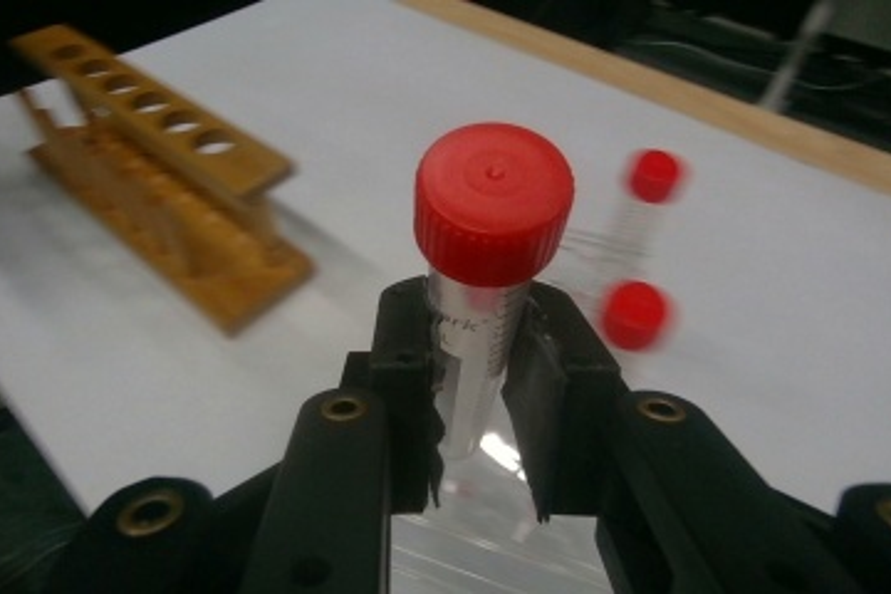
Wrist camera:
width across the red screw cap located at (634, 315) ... 2 centimeters
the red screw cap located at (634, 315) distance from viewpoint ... 16 centimeters
